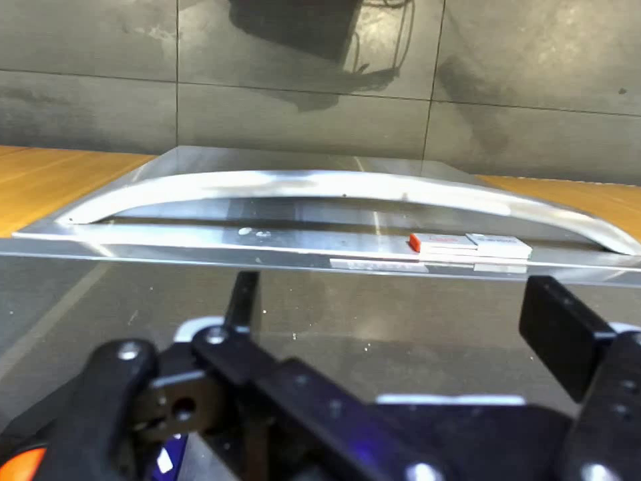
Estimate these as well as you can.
the glossy dark grey countertop at 376,327 camera distance (cm) = 38.6
the spot at 477,333 compared to the spot at 380,155, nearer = spot at 477,333
the spot at 297,217 depth value (cm) = 51.5
farther from viewpoint the spot at 495,375 vs the spot at 66,432 = spot at 495,375
camera range to the spot at 292,295 (cm) = 37.3
the spot at 69,77 observed depth (cm) = 109.8
the glossy dark grey countertop at 376,327–the spot at 66,432 distance (cm) = 31.8
